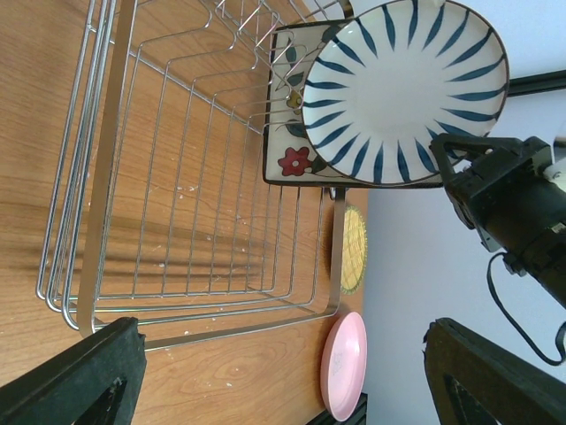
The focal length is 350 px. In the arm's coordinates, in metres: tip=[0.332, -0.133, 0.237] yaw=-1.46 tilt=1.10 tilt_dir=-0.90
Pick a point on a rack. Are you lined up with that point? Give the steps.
Rack: pixel (170, 234)
Spot straight below the gripper: left of the picture
Offset right in the picture ≈ 0.149 m
Offset up in the picture ≈ 0.031 m
Picture right, in the arm's axes = (cos(yaw), sin(yaw)) = (cos(-1.46), sin(-1.46)) = (0.111, -0.994)
Picture up, in the arm's axes = (-sin(yaw), cos(yaw)) = (0.994, 0.111)
Move = offset right * picture right + offset up * picture up = 0.149 * (0.111, -0.994) + 0.031 * (0.994, 0.111) = (0.047, -0.145) m
Goal = tip + move = (0.332, -0.133) + (0.047, -0.145) = (0.379, -0.278) m
Distance to move = sqrt(0.047^2 + (-0.145)^2) = 0.152 m
Lined up (within 0.02 m)? 0.152 >= 0.02, so no
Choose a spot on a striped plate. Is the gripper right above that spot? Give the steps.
Striped plate: pixel (416, 71)
Spot straight below the gripper: left of the picture
Offset right in the picture ≈ 0.298 m
Offset up in the picture ≈ 0.203 m
Picture right, in the arm's axes = (cos(yaw), sin(yaw)) = (cos(-1.46), sin(-1.46)) = (0.111, -0.994)
Picture up, in the arm's axes = (-sin(yaw), cos(yaw)) = (0.994, 0.111)
Move = offset right * picture right + offset up * picture up = 0.298 * (0.111, -0.994) + 0.203 * (0.994, 0.111) = (0.235, -0.274) m
Goal = tip + move = (0.332, -0.133) + (0.235, -0.274) = (0.567, -0.407) m
Distance to move = sqrt(0.235^2 + (-0.274)^2) = 0.361 m
Lined up (within 0.02 m)? 0.361 >= 0.02, so no
